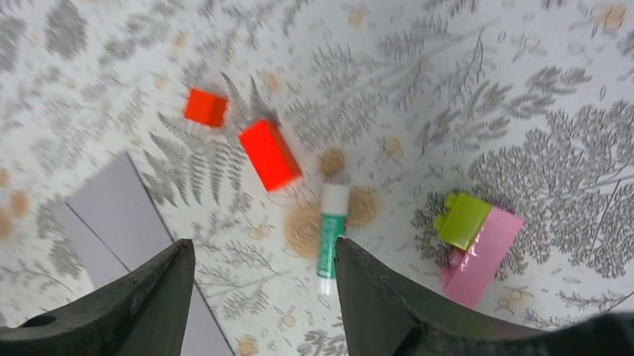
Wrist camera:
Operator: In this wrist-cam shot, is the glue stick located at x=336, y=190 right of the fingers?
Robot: yes
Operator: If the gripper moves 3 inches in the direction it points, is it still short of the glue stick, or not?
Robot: yes
